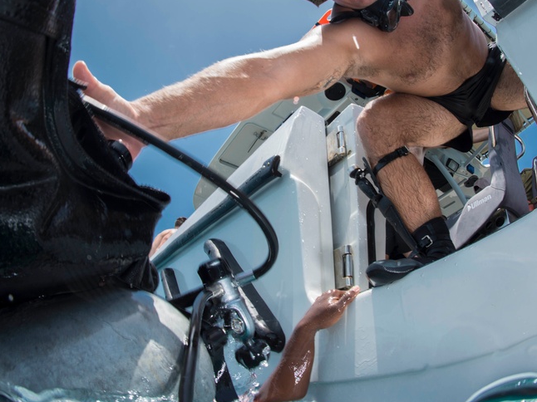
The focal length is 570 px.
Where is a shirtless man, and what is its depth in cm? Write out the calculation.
Location: (359, 55)
Edges: (73, 71), (505, 61)
Size in the image = √((505 − 73)² + (71 − 61)²) = 432 px
Physical size ≈ 127.9 cm
Distance from the camera = focal length × physical size / size in the image = 570 × 127.9 / 432 = 168.8 cm
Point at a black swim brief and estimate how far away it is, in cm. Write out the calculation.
Location: (475, 99)
Edges: (454, 148), (499, 47)
Size in the image = √((499 − 454)² + (148 − 47)²) = 111 px
Physical size ≈ 34.4 cm
Distance from the camera = focal length × physical size / size in the image = 570 × 34.4 / 111 = 176.6 cm
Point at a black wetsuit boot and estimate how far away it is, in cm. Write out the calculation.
Location: (419, 257)
Edges: (371, 282), (449, 230)
Size in the image = √((449 − 371)² + (282 − 230)²) = 94 px
Physical size ≈ 23.3 cm
Distance from the camera = focal length × physical size / size in the image = 570 × 23.3 / 94 = 141.3 cm
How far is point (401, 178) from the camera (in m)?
1.631
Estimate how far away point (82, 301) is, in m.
0.823
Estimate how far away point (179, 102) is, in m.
1.173
